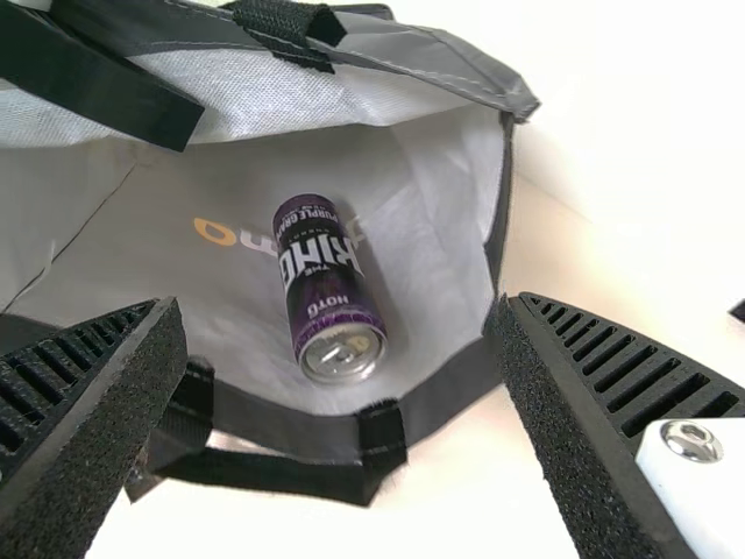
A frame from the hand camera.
Question: Which has fewer pixel columns between it and the image's left edge: the can located at (338, 328) or the black strip located at (65, 70)? Return JSON.
Answer: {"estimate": "the black strip"}

Question: If this photo were turned upside down, would the can located at (338, 328) show up to the right or left of the black strip located at (65, 70)? Return JSON.
Answer: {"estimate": "left"}

